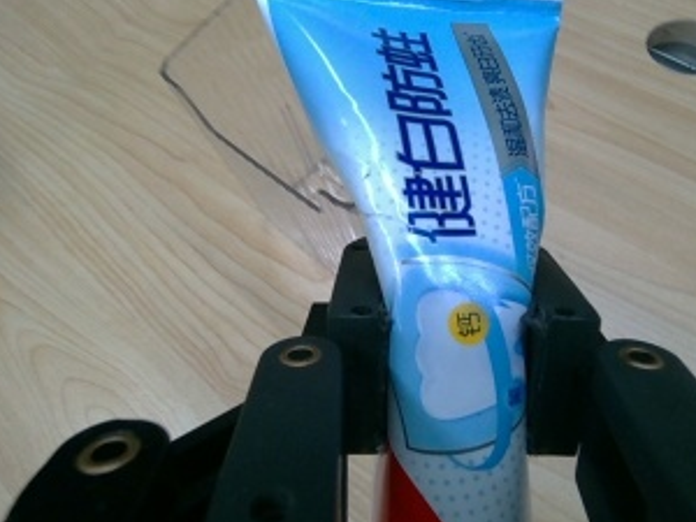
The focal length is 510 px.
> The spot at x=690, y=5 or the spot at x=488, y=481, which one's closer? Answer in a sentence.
It's the spot at x=488, y=481.
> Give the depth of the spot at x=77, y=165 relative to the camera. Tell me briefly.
Around 0.338 m.
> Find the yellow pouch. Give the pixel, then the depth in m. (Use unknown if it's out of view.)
unknown
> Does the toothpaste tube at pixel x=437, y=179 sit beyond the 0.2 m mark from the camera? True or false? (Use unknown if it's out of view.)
False
